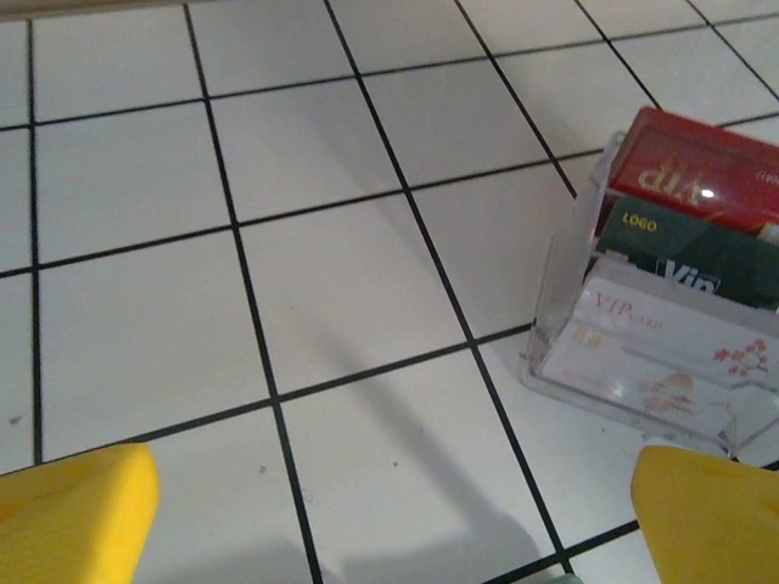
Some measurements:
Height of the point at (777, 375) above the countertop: 4.4 cm
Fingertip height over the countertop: 12.4 cm
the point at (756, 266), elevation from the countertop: 5.5 cm
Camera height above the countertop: 22.3 cm
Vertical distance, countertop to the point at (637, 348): 4.4 cm
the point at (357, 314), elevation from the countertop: 0.0 cm
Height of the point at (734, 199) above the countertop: 6.7 cm
